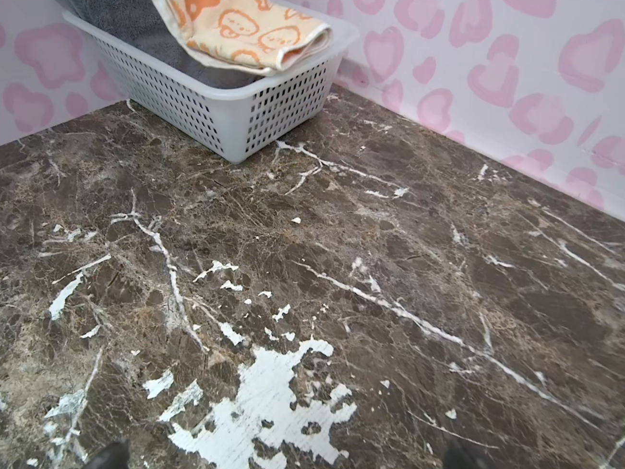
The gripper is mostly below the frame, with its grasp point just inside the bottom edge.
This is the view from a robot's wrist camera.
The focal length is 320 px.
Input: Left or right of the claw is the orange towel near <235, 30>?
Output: Confirmed: left.
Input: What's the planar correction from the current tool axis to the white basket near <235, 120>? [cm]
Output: Move the gripper 5.0 cm left and 6.9 cm up.
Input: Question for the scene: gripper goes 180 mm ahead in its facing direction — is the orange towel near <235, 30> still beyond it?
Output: Yep
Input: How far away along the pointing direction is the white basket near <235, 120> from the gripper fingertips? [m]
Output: 0.323 m.
